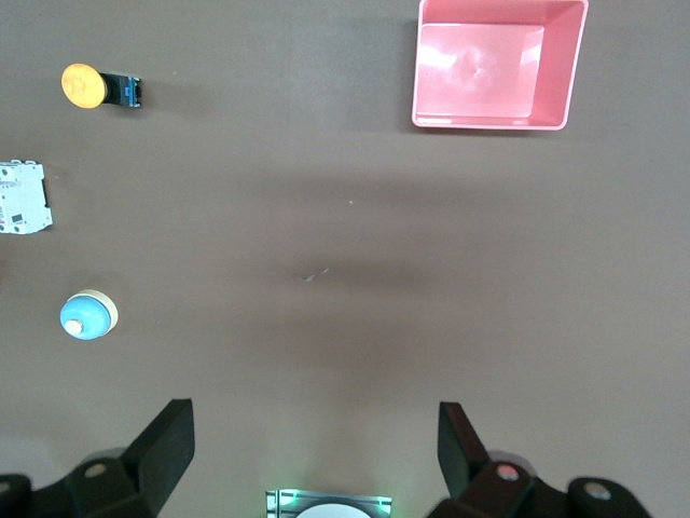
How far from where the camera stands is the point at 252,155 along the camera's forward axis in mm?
476

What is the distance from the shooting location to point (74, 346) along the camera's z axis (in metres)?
0.57

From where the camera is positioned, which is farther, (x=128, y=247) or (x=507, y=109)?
(x=128, y=247)

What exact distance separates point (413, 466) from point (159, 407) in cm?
38.6

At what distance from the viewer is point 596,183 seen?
0.47m

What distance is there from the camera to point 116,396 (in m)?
0.60

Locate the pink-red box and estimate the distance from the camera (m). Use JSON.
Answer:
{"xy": [496, 64], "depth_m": 0.434}

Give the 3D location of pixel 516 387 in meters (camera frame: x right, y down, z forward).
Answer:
(0.232, 0.174, 0.569)

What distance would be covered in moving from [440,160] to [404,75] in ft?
0.33

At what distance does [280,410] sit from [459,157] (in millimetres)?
418

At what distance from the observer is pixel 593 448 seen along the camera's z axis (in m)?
0.60

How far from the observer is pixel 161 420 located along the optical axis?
131 millimetres

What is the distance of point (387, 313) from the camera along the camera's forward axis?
538mm

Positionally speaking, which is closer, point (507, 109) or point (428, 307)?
point (507, 109)

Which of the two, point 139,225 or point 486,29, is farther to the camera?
point 139,225

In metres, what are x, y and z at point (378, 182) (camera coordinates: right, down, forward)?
(0.036, -0.090, 0.481)

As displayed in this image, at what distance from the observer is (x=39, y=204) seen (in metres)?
0.49

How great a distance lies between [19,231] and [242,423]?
374 mm
